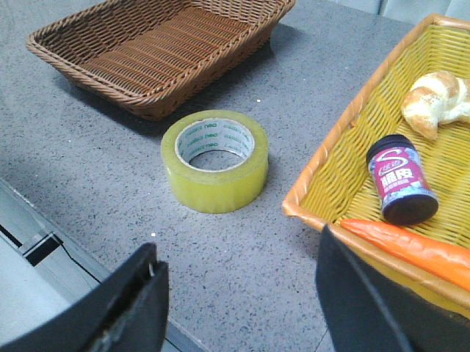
What side-to-side motion aligns the claw with the tape near (208,191)? (Unit: mm)
Answer: 28mm to the left
Where is the yellow basket near (333,190) left-right relative to the gripper fingers, and how far? (Unit: mm)
Answer: 91mm to the right
L/R offset to the croissant near (436,100) from the tips? (Unit: mm)
Answer: 224mm to the right
How far would my fingertips travel in a straight line to get to the carrot near (444,259)? (Unit: mm)
Answer: around 239mm
